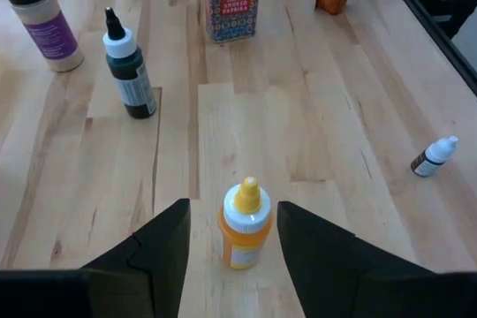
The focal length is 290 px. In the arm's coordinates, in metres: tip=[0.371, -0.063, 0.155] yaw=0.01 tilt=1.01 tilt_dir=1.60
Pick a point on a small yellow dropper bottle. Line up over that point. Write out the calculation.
Small yellow dropper bottle: pixel (243, 224)
Where the gripper would land: (226, 299)
Offset right in the image ~ 0.008 m
Offset up in the image ~ 0.018 m
Image right, in the arm's axes = (cos(yaw), sin(yaw)) = (cos(0.01), sin(0.01)) = (1.000, 0.010)
Image up, in the arm's axes = (-sin(yaw), cos(yaw)) = (-0.010, 1.000)
Move = offset right * image right + offset up * image up = 0.008 * (1.000, 0.010) + 0.018 * (-0.010, 1.000) = (0.008, 0.018) m
Goal = tip + move = (0.371, -0.063) + (0.008, 0.018) = (0.379, -0.045) m
Length of the move = sqrt(0.008**2 + 0.018**2) = 0.01970 m
Lined up to begin with (within 0.02 m)? 0.01970 < 0.02, so yes
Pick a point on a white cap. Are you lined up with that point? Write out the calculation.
White cap: pixel (119, 45)
Where the gripper would land: (226, 299)
Offset right in the image ~ -0.090 m
Offset up in the image ~ 0.184 m
Image right, in the arm's axes = (cos(yaw), sin(yaw)) = (cos(0.01), sin(0.01)) = (1.000, 0.010)
Image up, in the arm's axes = (-sin(yaw), cos(yaw)) = (-0.010, 1.000)
Move = offset right * image right + offset up * image up = -0.090 * (1.000, 0.010) + 0.184 * (-0.010, 1.000) = (-0.092, 0.183) m
Goal = tip + move = (0.371, -0.063) + (-0.092, 0.183) = (0.279, 0.120) m
Length of the move = sqrt((-0.092)**2 + 0.183**2) = 0.205 m
Lined up (within 0.02 m)? 0.205 >= 0.02, so no
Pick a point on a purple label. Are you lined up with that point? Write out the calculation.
Purple label: pixel (47, 33)
Where the gripper would land: (226, 299)
Offset right in the image ~ -0.201 m
Offset up in the image ~ 0.270 m
Image right, in the arm's axes = (cos(yaw), sin(yaw)) = (cos(0.01), sin(0.01)) = (1.000, 0.010)
Image up, in the arm's axes = (-sin(yaw), cos(yaw)) = (-0.010, 1.000)
Move = offset right * image right + offset up * image up = -0.201 * (1.000, 0.010) + 0.270 * (-0.010, 1.000) = (-0.204, 0.268) m
Goal = tip + move = (0.371, -0.063) + (-0.204, 0.268) = (0.167, 0.205) m
Length of the move = sqrt((-0.204)**2 + 0.268**2) = 0.337 m
Lined up (within 0.02 m)? 0.337 >= 0.02, so no
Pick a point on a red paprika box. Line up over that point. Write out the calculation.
Red paprika box: pixel (230, 18)
Where the gripper would land: (226, 299)
Offset right in the image ~ 0.017 m
Offset up in the image ~ 0.325 m
Image right, in the arm's axes = (cos(yaw), sin(yaw)) = (cos(0.01), sin(0.01)) = (1.000, 0.010)
Image up, in the arm's axes = (-sin(yaw), cos(yaw)) = (-0.010, 1.000)
Move = offset right * image right + offset up * image up = 0.017 * (1.000, 0.010) + 0.325 * (-0.010, 1.000) = (0.014, 0.325) m
Goal = tip + move = (0.371, -0.063) + (0.014, 0.325) = (0.385, 0.262) m
Length of the move = sqrt(0.014**2 + 0.325**2) = 0.325 m
Lined up to begin with (within 0.02 m)? 0.325 >= 0.02, so no
